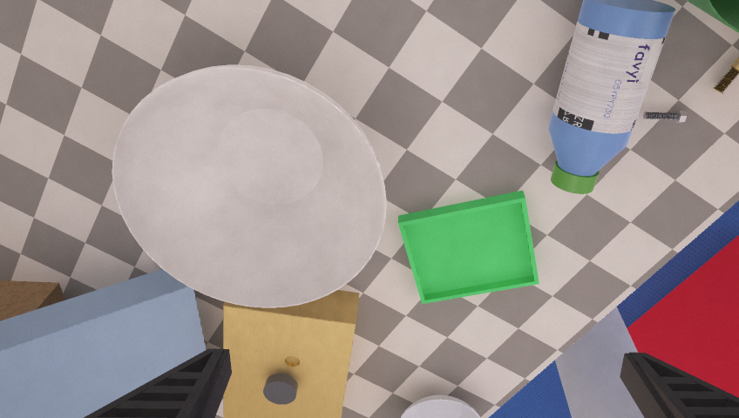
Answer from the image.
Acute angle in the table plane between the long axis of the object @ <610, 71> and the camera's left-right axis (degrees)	85
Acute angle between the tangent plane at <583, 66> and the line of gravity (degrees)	37
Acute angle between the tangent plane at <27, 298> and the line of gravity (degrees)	0
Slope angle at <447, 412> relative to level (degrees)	0
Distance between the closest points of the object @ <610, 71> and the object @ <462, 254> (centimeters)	2.7
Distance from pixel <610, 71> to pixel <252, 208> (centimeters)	27.6
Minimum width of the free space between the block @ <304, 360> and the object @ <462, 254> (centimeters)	5.2
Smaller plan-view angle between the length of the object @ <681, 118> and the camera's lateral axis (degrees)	1
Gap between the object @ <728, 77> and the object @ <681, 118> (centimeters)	2.1
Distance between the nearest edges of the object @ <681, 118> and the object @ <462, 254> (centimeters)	9.7
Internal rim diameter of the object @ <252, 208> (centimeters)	18.1
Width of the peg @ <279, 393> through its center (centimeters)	2.9
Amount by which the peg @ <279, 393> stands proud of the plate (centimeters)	0.9
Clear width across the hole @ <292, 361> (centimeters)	1.3
